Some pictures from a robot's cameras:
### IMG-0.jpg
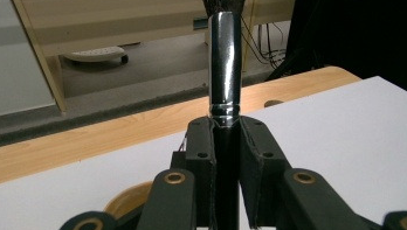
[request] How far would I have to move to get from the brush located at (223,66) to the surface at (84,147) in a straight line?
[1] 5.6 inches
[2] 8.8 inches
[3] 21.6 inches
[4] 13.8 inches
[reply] [4] 13.8 inches
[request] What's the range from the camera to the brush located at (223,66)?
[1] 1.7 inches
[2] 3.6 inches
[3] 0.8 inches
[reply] [2] 3.6 inches
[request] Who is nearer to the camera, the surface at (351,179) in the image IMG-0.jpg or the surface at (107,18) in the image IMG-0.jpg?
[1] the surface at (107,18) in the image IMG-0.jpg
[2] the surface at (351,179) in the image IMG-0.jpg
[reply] [2] the surface at (351,179) in the image IMG-0.jpg
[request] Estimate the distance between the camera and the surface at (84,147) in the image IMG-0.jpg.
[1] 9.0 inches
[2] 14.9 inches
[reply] [2] 14.9 inches
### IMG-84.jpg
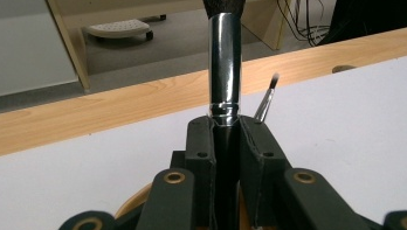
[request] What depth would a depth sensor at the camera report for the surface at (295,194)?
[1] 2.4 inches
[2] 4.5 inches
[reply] [1] 2.4 inches
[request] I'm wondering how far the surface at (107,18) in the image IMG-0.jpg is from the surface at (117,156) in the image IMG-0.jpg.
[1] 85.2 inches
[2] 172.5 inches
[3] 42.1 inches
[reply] [3] 42.1 inches
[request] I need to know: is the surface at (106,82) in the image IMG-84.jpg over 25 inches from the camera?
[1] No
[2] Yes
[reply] [2] Yes
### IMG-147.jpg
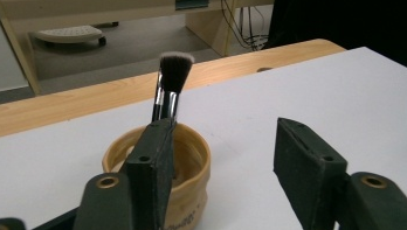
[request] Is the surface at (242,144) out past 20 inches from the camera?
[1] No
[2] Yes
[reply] [1] No
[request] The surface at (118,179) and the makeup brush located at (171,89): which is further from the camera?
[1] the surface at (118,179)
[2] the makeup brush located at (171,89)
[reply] [2] the makeup brush located at (171,89)
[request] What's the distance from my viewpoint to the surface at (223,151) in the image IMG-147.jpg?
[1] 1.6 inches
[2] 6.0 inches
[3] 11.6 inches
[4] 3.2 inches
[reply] [3] 11.6 inches
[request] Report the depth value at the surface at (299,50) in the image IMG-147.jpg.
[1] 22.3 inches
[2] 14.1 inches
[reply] [1] 22.3 inches
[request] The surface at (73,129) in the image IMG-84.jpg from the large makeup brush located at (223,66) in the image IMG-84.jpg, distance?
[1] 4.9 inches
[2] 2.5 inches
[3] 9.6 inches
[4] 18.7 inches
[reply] [3] 9.6 inches
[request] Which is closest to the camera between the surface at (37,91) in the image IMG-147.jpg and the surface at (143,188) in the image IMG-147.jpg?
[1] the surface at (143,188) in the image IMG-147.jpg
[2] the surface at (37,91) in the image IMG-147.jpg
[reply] [1] the surface at (143,188) in the image IMG-147.jpg
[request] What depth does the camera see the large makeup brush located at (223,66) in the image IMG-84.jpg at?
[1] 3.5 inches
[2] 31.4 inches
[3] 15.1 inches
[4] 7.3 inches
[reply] [1] 3.5 inches
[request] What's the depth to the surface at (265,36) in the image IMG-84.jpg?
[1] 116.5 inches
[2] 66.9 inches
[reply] [2] 66.9 inches
